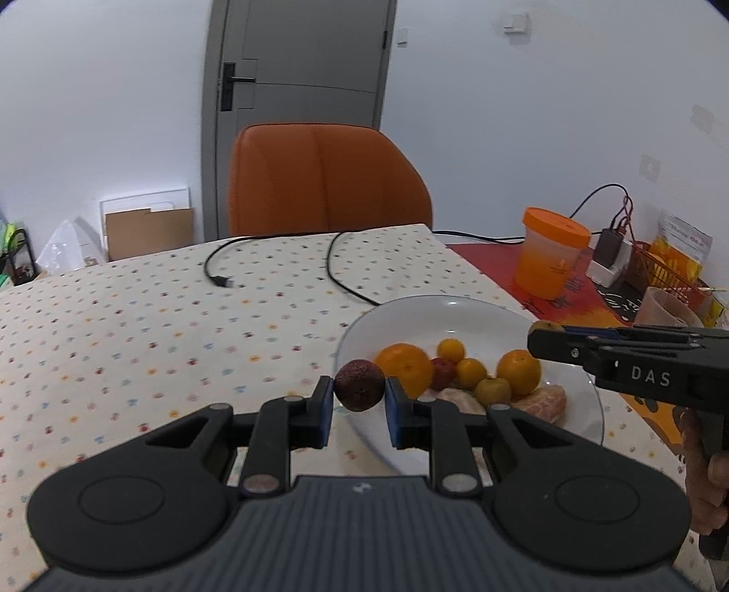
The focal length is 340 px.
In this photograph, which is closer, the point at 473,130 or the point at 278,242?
the point at 278,242

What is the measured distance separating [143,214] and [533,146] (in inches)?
61.87

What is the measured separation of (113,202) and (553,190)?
1759mm

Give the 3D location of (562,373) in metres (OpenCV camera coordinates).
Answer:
(0.171, 0.060, 0.250)

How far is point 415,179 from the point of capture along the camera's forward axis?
718 millimetres

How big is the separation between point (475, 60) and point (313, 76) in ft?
2.55

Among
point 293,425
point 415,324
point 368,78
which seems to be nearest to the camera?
point 293,425

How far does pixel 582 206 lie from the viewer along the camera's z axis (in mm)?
747

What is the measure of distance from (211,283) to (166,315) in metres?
0.07

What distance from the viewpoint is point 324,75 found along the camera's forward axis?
135.1cm

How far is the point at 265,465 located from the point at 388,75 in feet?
5.99

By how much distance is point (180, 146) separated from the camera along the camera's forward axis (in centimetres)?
127.2

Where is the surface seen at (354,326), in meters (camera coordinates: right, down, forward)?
(-0.006, 0.017, 0.256)

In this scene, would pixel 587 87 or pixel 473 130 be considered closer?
pixel 587 87

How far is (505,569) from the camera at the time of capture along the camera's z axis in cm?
3.5

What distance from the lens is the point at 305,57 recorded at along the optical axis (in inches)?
49.72

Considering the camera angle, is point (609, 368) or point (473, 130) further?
point (473, 130)

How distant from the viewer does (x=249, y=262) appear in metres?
0.40

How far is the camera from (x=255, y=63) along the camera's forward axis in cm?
118.9

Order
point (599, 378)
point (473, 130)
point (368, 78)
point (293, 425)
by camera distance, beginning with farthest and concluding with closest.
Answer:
1. point (368, 78)
2. point (473, 130)
3. point (599, 378)
4. point (293, 425)

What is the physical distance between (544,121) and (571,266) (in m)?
0.66

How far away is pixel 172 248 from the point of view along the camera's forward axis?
1.41m

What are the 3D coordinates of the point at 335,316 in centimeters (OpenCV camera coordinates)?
(-2.6, 1.2, 32.9)
